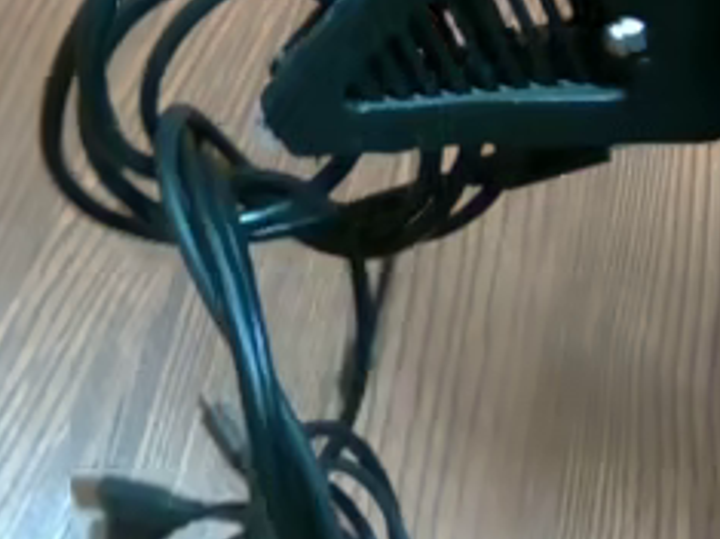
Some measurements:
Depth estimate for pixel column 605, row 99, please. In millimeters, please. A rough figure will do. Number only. 171
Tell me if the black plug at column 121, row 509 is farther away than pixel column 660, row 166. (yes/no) no
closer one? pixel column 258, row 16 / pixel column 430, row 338 pixel column 430, row 338
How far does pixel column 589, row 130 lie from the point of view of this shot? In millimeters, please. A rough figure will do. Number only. 176
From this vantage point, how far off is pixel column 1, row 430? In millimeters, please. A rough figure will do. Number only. 460
